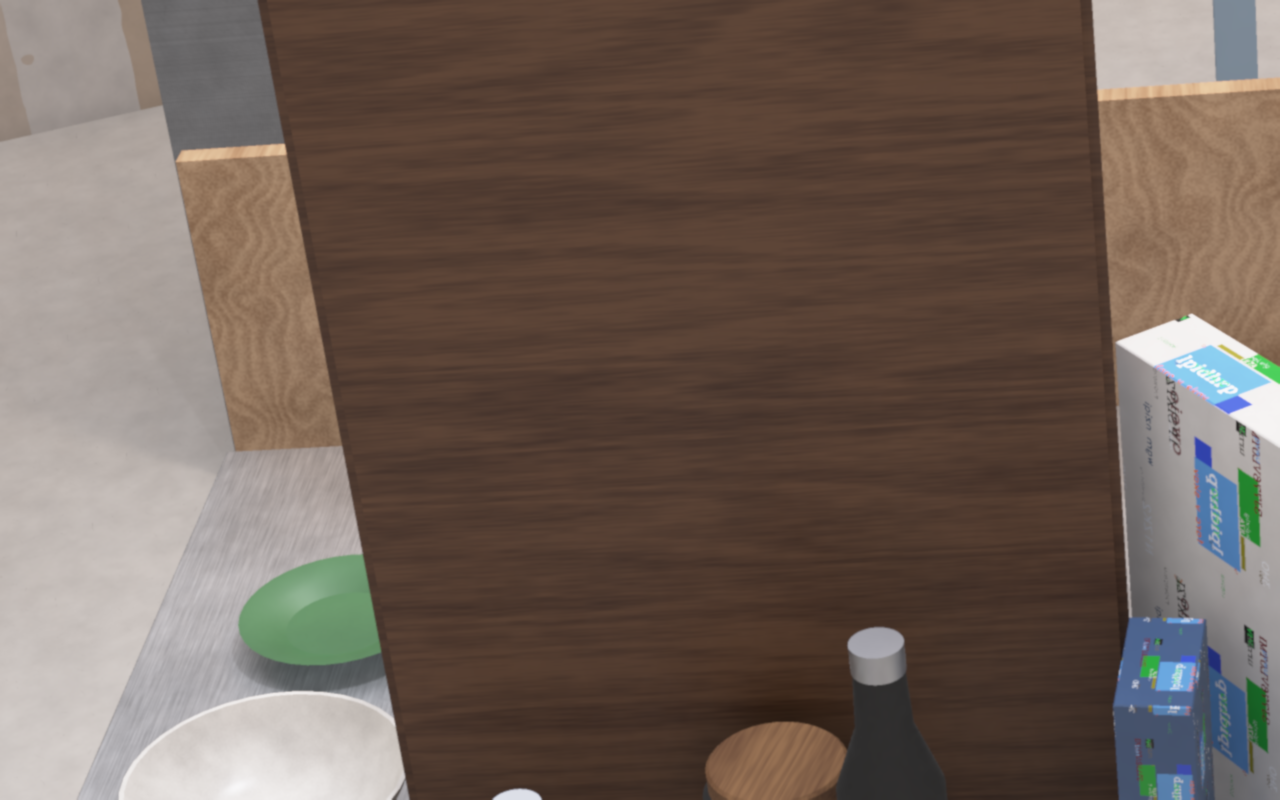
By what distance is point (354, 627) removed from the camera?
2265mm

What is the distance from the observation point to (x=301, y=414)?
2.557m

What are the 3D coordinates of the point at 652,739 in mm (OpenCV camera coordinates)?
(7, 201, 1950)

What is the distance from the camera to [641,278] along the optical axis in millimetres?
1801

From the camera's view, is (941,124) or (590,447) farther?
(590,447)

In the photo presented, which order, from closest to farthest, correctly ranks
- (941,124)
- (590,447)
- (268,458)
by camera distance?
(941,124) < (590,447) < (268,458)

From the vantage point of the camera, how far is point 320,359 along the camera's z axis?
8.304 ft

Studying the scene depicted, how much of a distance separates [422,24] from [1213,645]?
56.8 centimetres

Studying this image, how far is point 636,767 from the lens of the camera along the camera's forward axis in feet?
6.435

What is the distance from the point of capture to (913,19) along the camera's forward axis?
1711mm

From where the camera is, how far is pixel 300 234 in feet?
8.135

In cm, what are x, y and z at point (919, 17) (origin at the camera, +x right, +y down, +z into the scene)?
(14.5, -19.8, 171.0)

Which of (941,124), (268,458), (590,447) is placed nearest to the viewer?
(941,124)

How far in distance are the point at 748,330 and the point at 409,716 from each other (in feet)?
1.098

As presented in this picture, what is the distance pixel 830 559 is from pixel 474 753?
256mm

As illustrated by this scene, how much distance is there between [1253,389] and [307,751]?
0.674 metres

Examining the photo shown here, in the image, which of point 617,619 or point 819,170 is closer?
point 819,170

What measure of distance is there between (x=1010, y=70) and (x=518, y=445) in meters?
0.357

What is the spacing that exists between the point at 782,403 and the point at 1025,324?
14.3 centimetres

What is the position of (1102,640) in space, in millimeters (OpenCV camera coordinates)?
(265, 138, 1886)

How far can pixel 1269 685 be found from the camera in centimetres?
182.3

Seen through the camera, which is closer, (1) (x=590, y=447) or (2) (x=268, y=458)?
(1) (x=590, y=447)

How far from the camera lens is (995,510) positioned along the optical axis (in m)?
1.851
